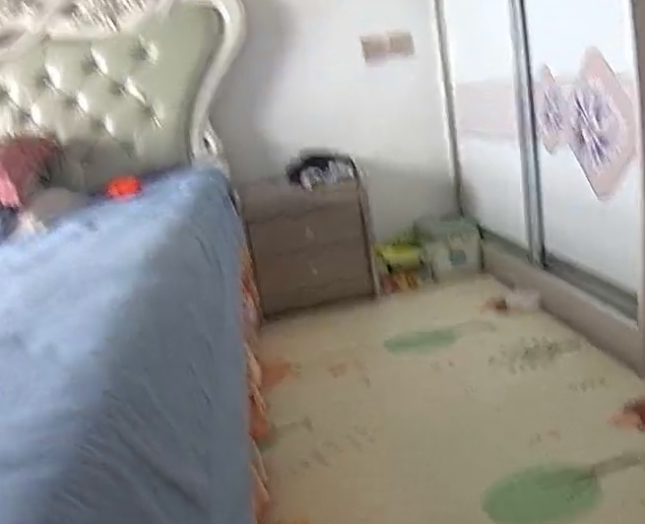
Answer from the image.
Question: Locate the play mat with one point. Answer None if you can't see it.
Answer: 548,473

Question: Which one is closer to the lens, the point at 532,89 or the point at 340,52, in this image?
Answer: The point at 532,89.

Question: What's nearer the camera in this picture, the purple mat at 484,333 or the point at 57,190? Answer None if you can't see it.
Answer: None

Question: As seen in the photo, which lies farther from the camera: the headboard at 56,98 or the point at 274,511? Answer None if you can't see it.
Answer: The headboard at 56,98.

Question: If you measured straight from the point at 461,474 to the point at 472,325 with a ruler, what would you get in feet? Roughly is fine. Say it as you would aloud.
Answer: Two feet.

